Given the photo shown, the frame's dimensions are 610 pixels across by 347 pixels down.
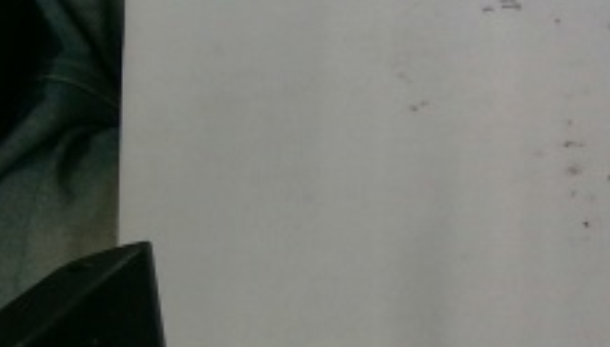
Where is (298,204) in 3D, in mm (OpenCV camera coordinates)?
(-2, 12, 243)

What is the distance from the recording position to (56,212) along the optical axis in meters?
0.345

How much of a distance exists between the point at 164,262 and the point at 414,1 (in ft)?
0.481

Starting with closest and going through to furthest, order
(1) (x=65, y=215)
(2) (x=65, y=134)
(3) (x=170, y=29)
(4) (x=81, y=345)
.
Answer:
1. (4) (x=81, y=345)
2. (3) (x=170, y=29)
3. (1) (x=65, y=215)
4. (2) (x=65, y=134)

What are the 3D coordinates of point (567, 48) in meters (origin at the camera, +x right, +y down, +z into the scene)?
(0.108, -0.052, 0.239)

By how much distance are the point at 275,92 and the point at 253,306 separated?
8.7cm

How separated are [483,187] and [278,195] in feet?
0.268

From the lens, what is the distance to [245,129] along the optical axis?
25.3 centimetres

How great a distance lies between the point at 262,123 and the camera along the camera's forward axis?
25.3 centimetres

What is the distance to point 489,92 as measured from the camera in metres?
0.240

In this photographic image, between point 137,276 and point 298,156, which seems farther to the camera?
point 298,156

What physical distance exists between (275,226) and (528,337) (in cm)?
10.8

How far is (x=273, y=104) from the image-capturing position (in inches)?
9.99

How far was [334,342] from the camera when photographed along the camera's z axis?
0.229 metres

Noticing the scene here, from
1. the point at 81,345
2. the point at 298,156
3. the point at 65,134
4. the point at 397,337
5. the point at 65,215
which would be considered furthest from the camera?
the point at 65,134

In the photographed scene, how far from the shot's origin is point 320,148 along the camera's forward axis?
0.809 feet

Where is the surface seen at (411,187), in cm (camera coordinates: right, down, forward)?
(4.3, 0.6, 23.7)

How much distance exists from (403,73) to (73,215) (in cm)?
19.9

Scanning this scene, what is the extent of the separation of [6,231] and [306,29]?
7.70 inches

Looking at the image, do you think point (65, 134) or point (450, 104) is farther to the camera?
point (65, 134)

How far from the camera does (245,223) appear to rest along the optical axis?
0.245m

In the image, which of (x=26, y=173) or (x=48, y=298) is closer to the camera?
(x=48, y=298)

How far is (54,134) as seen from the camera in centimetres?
37.7
